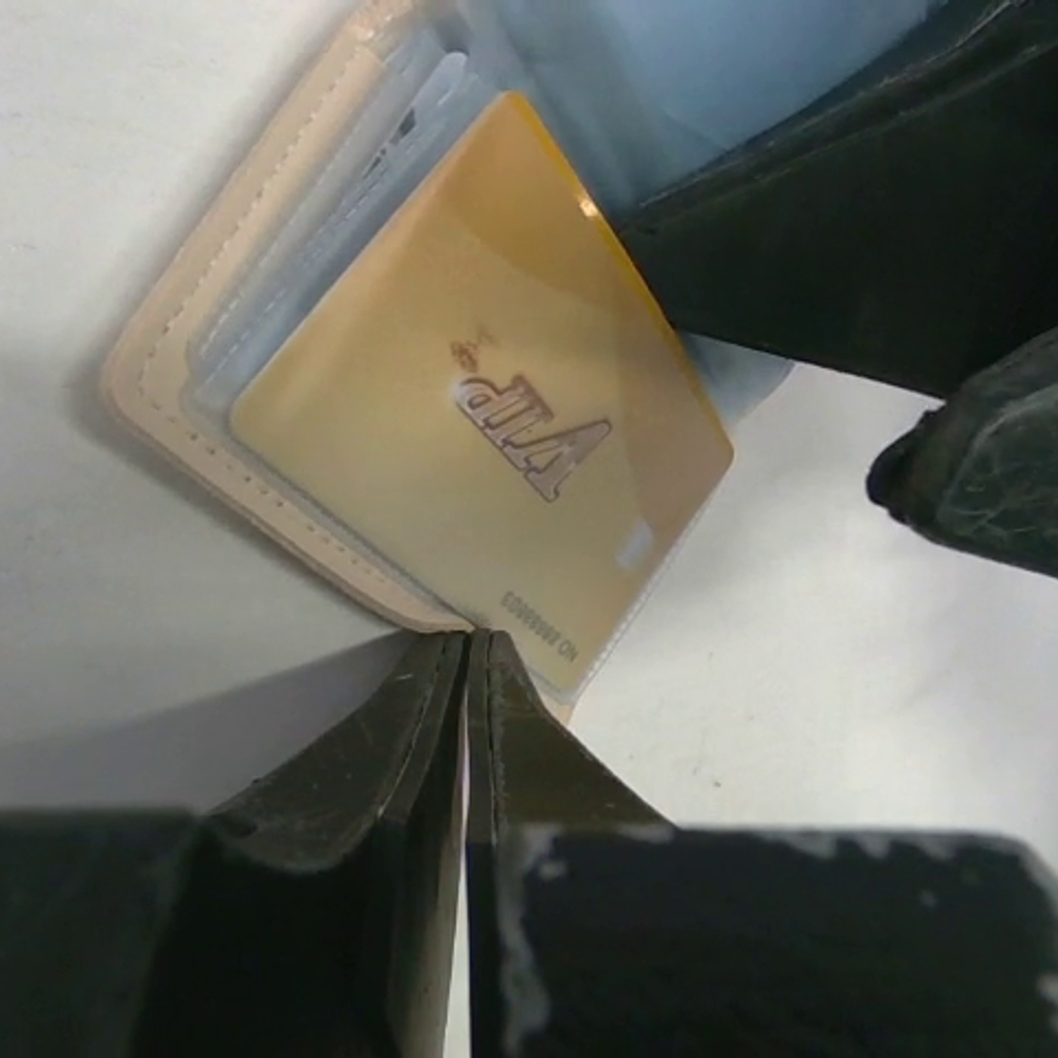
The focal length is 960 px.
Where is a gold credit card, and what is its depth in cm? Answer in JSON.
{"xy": [479, 408], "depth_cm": 13.9}
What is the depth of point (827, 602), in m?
0.245
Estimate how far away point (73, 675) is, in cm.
11.4
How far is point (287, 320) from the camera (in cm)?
12.4
